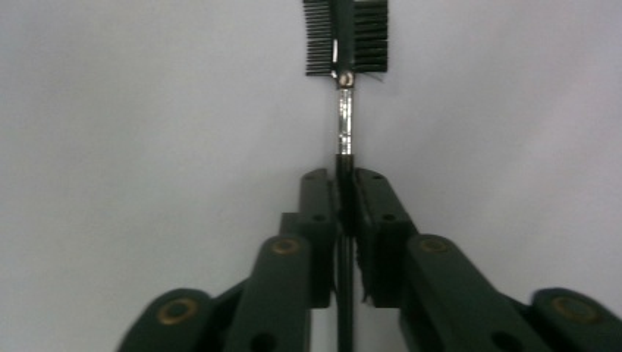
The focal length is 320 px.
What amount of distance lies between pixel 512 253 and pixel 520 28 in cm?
7.6

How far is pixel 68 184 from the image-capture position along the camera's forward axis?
0.104 metres

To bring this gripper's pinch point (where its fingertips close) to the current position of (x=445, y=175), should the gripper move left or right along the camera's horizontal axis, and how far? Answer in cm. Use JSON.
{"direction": "right", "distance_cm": 3.6}

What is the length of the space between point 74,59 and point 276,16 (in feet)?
0.208

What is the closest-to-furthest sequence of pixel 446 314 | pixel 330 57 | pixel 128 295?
pixel 446 314 → pixel 330 57 → pixel 128 295

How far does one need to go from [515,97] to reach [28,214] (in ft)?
0.544

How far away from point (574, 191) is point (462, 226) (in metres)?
0.041

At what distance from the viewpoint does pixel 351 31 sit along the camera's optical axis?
8.4 cm

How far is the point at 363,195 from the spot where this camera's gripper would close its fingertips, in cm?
3.1

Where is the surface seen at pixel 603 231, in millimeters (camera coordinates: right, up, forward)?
(106, -20, 114)

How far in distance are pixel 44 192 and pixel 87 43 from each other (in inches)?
1.99

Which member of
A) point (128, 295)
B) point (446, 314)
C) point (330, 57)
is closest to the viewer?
point (446, 314)

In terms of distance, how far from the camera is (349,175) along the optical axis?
9.4 cm

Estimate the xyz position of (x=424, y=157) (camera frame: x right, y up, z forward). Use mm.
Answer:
(38, 6, 107)

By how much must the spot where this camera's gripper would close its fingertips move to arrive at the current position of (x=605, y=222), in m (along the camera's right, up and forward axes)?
(0.096, -0.009, 0.000)

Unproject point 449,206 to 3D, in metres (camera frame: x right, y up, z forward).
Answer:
(0.048, -0.010, 0.110)

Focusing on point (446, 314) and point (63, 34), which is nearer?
point (446, 314)

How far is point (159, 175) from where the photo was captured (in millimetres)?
104

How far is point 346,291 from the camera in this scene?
97mm

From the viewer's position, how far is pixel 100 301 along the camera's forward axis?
4.40 inches

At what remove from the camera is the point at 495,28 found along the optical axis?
0.328ft

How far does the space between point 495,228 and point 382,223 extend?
6.6 cm

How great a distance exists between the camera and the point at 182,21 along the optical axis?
9.6 cm

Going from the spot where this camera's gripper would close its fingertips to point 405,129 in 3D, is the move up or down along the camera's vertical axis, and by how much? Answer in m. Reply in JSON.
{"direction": "up", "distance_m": 0.023}

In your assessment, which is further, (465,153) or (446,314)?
(465,153)

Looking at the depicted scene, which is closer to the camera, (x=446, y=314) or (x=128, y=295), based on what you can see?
(x=446, y=314)

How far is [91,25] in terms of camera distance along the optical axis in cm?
9.5
